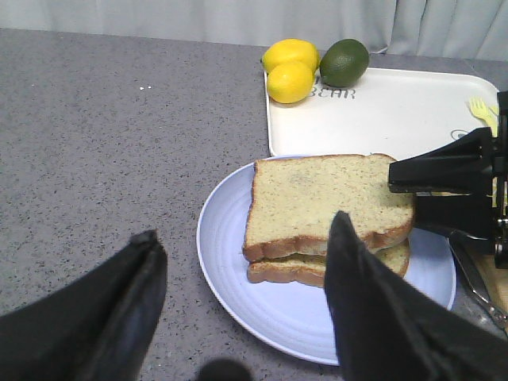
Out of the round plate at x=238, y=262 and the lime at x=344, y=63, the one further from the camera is the lime.
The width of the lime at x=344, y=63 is 0.06 m.
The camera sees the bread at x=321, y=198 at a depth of 0.34 m.
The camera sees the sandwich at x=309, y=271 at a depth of 0.33 m.
